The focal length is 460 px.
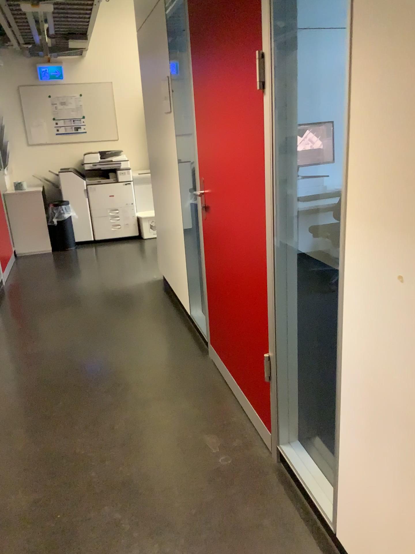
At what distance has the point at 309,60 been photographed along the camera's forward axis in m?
1.50

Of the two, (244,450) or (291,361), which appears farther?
(244,450)

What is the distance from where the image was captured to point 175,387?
8.50 ft

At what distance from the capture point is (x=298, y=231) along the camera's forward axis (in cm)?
168

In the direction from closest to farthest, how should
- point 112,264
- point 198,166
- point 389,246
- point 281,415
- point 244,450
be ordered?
1. point 389,246
2. point 281,415
3. point 244,450
4. point 198,166
5. point 112,264

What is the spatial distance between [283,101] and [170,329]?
2108mm

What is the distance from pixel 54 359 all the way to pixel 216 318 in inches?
44.9

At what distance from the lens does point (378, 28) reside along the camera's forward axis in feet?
3.16

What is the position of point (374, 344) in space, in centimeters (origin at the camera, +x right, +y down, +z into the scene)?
(42, 18, 114)

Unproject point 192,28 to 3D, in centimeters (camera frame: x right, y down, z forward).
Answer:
(-7, -117, 221)

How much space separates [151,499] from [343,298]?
3.78ft

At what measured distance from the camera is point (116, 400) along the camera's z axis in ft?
8.16

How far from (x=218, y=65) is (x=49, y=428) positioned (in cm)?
190

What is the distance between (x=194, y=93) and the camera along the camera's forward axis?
2.31 metres

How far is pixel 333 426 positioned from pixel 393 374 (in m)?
0.99

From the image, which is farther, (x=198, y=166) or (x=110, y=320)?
(x=110, y=320)

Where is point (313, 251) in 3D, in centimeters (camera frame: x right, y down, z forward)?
(40, -7, 173)

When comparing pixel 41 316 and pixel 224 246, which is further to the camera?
pixel 41 316

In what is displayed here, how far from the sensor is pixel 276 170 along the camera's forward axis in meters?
1.59

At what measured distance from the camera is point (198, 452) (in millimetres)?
2061

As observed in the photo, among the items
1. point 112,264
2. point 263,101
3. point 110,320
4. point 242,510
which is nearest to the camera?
point 263,101

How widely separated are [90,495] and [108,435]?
38cm

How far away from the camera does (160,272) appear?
4441 millimetres
